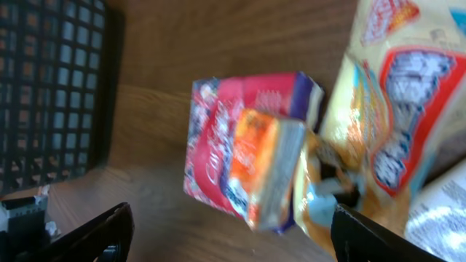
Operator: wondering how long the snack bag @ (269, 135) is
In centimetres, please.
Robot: Roughly 7.2 cm
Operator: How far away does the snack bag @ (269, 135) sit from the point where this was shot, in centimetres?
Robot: Roughly 14.4 cm
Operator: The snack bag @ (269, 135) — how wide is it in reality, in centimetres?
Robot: Roughly 4.2 cm
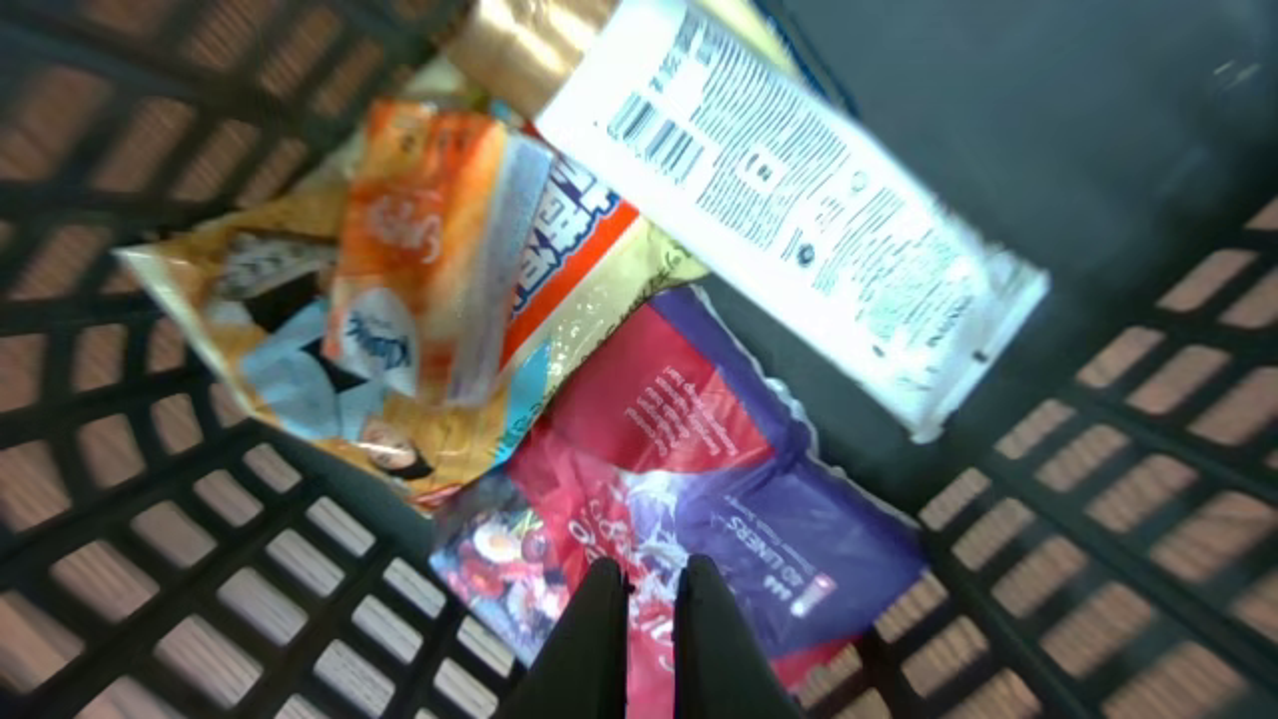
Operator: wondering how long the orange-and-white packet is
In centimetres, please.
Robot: Roughly 7.4 cm
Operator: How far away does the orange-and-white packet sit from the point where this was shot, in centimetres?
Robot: Roughly 16.6 cm
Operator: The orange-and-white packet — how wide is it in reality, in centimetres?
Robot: Roughly 5.1 cm
